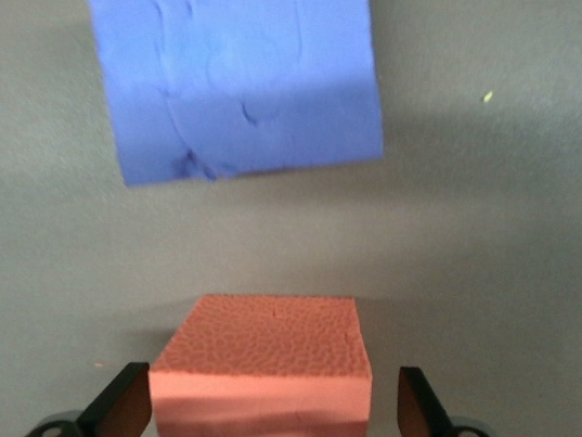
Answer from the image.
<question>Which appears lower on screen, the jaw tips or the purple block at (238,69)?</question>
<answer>the jaw tips</answer>
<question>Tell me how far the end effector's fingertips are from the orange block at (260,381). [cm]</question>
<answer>5.7</answer>
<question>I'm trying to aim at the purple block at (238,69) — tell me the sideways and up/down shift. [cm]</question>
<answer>left 0.3 and up 10.4</answer>
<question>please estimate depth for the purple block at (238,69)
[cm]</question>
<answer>9.2</answer>
